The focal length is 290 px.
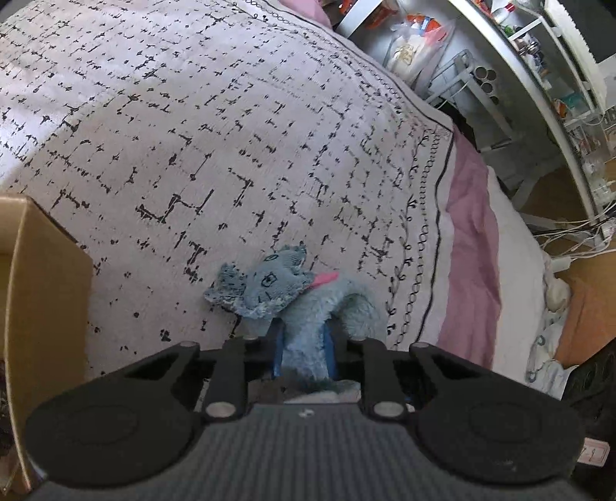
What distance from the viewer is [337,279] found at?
6.58 inches

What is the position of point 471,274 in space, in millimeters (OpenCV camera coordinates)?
(223, 24, 339)

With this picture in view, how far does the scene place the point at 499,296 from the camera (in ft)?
1.080

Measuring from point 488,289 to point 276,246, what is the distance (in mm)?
299

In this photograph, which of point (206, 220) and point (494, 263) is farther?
point (494, 263)

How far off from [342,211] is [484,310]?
233mm

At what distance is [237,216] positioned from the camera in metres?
0.210

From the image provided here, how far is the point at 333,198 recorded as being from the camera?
261mm

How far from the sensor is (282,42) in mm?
308

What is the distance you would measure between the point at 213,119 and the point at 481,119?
0.973 meters

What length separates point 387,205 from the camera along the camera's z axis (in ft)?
0.992

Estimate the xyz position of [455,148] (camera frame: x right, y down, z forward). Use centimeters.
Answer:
(26.0, -18.8, 42.2)

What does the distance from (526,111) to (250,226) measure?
1.023 m

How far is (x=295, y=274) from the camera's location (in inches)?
6.43

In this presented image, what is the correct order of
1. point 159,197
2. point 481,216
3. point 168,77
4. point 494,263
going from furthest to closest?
point 481,216, point 494,263, point 168,77, point 159,197

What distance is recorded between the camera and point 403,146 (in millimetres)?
358

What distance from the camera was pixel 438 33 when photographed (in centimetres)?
54.0

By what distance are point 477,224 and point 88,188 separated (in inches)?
18.64

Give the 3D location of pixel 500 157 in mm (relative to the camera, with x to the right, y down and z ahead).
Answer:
(770, -389, 888)

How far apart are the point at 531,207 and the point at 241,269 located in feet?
3.811

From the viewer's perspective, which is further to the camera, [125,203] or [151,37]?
[151,37]

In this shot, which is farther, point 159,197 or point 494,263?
point 494,263

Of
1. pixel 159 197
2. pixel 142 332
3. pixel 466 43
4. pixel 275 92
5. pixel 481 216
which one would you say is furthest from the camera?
pixel 466 43
